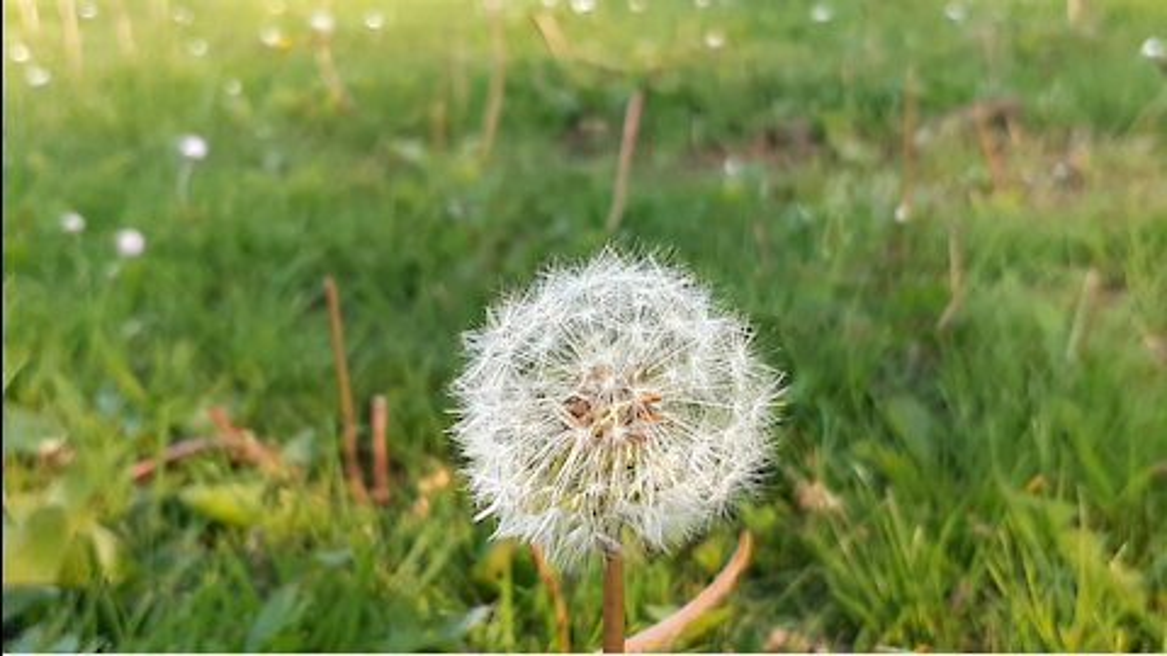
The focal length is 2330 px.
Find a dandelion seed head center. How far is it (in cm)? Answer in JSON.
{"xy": [613, 406], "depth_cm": 31.4}
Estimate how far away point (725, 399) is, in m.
0.336
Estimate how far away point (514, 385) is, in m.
0.331
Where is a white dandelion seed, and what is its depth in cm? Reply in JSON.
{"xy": [611, 409], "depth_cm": 31.4}
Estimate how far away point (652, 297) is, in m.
0.338
